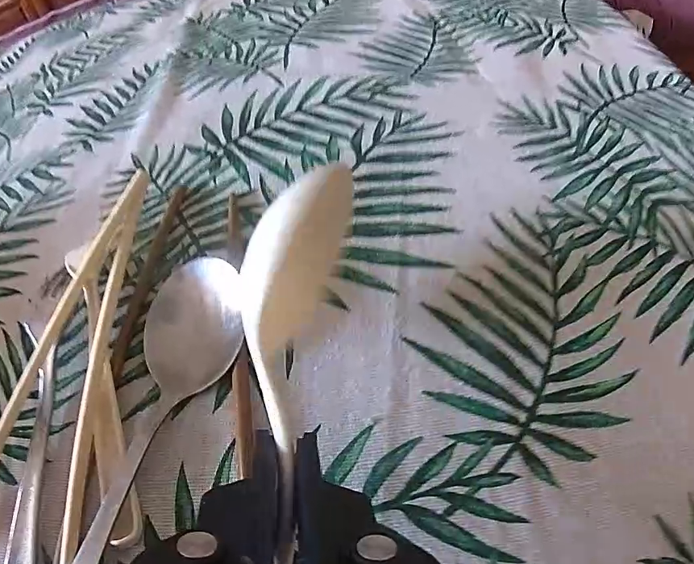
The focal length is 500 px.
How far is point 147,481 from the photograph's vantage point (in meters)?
0.15

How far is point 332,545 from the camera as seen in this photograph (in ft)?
0.26

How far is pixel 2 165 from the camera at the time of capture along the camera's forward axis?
288 mm

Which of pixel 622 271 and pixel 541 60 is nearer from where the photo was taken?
pixel 622 271

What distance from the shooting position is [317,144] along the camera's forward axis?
0.780 feet

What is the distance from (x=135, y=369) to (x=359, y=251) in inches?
3.83

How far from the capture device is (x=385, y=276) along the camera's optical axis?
18.6 cm

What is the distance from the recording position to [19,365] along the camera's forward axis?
7.08 inches

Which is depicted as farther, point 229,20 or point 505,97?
point 229,20

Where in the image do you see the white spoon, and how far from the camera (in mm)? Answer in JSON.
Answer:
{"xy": [301, 258], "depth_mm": 139}

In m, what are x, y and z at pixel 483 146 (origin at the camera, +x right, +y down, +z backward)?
(0.066, -0.065, -0.226)

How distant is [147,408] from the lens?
0.16m

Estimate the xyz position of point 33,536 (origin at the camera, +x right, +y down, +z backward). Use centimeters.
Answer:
(-11.0, 9.0, -13.4)

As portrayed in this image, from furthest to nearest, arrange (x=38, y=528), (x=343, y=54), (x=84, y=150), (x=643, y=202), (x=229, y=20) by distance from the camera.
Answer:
(x=229, y=20), (x=343, y=54), (x=84, y=150), (x=643, y=202), (x=38, y=528)

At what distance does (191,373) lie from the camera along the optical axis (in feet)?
0.54

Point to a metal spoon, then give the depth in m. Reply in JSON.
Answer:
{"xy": [196, 323], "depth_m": 0.169}

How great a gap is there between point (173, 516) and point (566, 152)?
227 millimetres

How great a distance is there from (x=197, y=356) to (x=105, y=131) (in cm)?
20.0

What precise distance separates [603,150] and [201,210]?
19.8 cm
